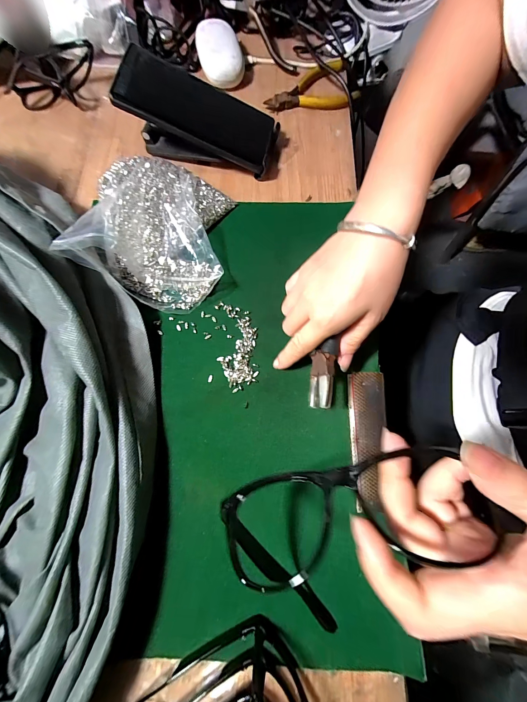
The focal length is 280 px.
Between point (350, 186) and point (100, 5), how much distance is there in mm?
391

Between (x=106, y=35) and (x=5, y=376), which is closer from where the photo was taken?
(x=5, y=376)

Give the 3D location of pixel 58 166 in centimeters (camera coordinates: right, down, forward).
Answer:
(-25.3, -22.8, 34.9)

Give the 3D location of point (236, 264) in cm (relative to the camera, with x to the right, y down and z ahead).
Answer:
(-2.9, -9.4, 31.0)

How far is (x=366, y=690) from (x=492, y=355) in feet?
0.987

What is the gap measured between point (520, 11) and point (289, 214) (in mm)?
205

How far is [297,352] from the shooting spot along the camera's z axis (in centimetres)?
24.0

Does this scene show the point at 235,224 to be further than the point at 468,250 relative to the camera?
No

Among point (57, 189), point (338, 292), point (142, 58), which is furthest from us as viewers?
point (57, 189)

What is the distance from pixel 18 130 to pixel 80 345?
349 mm

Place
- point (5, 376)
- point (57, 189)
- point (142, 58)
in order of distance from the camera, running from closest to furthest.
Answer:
point (5, 376) → point (142, 58) → point (57, 189)

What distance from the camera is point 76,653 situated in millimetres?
197

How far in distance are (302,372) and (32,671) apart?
0.280 m

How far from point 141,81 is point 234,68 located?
5.42 inches

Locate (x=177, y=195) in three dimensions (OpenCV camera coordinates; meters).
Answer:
(-0.091, -0.165, 0.300)

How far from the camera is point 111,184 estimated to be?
293 mm

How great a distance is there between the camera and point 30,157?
34.8cm

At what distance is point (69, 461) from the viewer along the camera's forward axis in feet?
0.738

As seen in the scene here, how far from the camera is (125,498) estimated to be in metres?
0.216

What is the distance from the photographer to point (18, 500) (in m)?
0.244

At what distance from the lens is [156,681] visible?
21.3 cm

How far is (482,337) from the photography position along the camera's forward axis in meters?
0.297

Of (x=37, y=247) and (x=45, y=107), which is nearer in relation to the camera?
(x=37, y=247)
